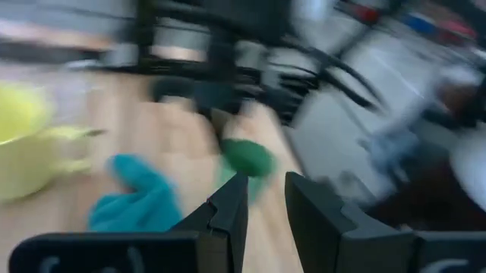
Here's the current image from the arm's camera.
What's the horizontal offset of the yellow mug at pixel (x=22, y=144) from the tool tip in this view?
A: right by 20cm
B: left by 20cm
B: left by 20cm
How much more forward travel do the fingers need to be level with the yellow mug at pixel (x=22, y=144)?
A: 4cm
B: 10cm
B: 10cm
